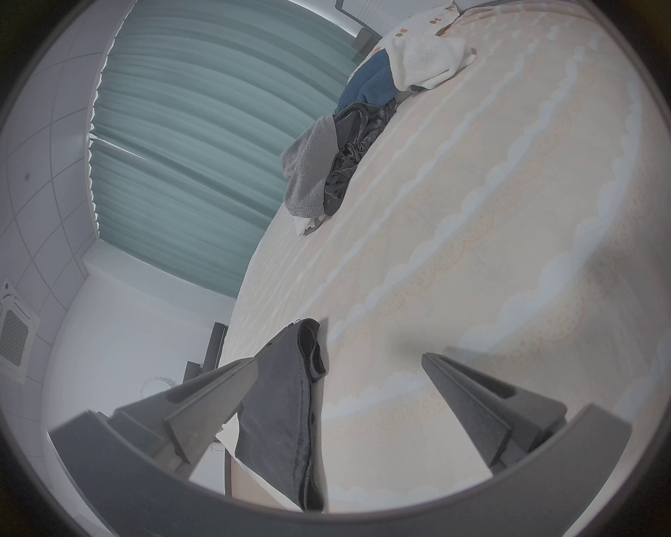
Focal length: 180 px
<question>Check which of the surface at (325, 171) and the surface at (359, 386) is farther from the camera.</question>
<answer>It would be the surface at (325, 171).</answer>
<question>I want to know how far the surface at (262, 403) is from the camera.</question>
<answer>The surface at (262, 403) sits about 8.4 in away.</answer>
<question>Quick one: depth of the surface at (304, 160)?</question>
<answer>Close to 11.4 in.</answer>
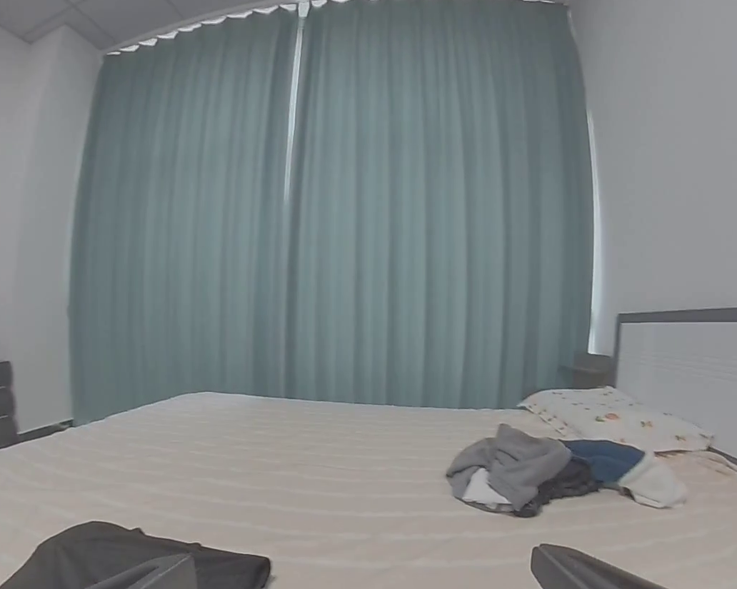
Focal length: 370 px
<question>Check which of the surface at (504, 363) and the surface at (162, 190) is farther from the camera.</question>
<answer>It would be the surface at (162, 190).</answer>
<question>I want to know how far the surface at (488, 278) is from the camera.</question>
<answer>The surface at (488, 278) sits about 75.7 in away.</answer>
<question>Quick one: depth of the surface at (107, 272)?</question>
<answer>Close to 85.4 in.</answer>
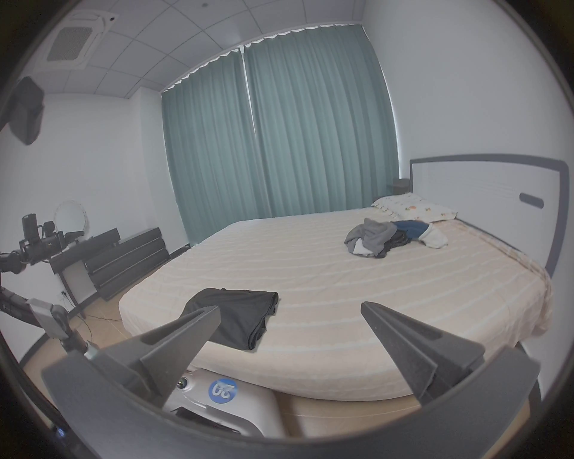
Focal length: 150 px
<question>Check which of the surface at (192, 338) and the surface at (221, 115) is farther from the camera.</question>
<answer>It would be the surface at (221, 115).</answer>
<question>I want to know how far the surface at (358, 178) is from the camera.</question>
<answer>The surface at (358, 178) sits about 66.8 in away.</answer>
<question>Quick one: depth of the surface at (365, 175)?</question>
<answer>Close to 66.1 in.</answer>
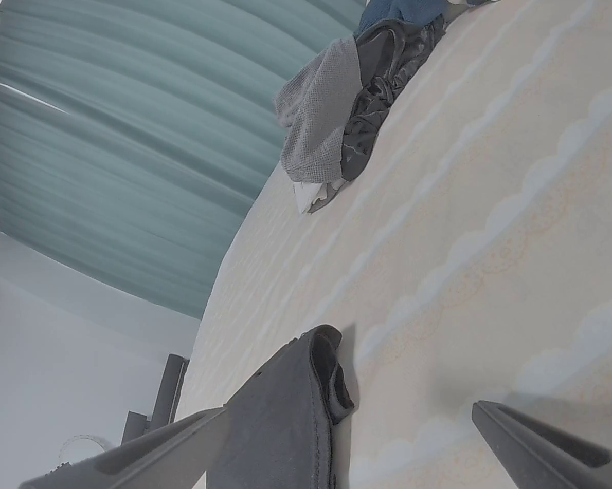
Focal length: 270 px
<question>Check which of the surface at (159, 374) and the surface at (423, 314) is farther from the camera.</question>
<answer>It would be the surface at (159, 374).</answer>
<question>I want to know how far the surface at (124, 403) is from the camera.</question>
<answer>The surface at (124, 403) sits about 81.4 in away.</answer>
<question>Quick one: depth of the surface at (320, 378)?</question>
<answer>Close to 6.7 in.</answer>
